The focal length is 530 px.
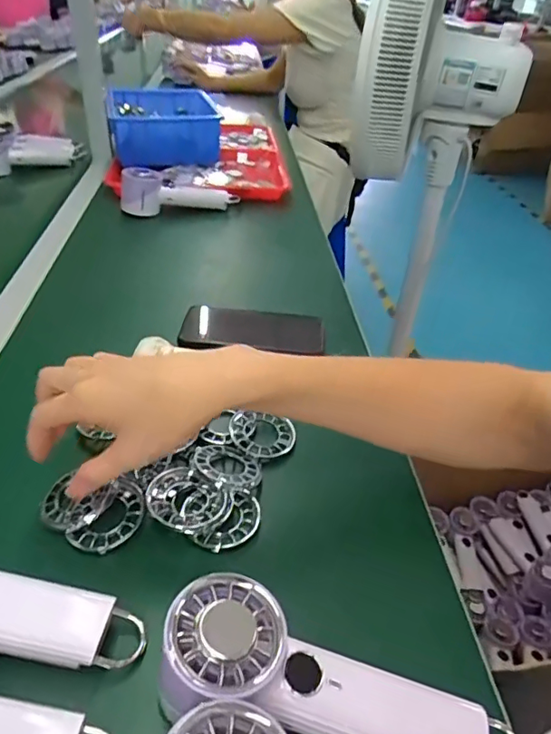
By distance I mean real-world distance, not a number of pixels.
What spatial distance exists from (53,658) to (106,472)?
0.349 feet

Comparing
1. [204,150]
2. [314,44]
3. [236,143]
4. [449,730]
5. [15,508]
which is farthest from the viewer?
[314,44]

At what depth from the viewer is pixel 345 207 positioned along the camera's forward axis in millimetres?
1671

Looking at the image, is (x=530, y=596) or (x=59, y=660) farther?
(x=530, y=596)

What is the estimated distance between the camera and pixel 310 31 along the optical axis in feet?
4.939

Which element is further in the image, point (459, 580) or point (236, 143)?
point (236, 143)

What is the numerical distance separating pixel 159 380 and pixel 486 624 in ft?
3.197

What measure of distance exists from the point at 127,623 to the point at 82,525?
3.33 inches

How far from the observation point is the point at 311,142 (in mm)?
1719

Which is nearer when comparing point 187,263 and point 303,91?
point 187,263

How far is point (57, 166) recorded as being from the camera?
112.2cm

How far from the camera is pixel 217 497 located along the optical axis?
396 mm

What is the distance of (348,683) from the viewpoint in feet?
0.905

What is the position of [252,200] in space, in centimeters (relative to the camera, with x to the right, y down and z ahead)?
(-4.2, -30.1, 95.8)

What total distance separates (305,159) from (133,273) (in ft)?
3.286

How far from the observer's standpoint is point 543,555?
1095mm

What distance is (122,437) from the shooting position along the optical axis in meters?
0.335

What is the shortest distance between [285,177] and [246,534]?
0.798 metres

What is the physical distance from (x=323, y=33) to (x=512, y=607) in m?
1.529

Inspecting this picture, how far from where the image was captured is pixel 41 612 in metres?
0.307

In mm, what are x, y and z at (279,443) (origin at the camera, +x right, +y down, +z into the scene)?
(4, 67, 463)

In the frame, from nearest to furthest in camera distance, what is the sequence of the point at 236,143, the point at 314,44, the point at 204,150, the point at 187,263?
the point at 187,263 < the point at 204,150 < the point at 236,143 < the point at 314,44

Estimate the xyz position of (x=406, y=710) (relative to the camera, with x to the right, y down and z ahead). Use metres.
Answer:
(0.068, 0.178, 0.274)
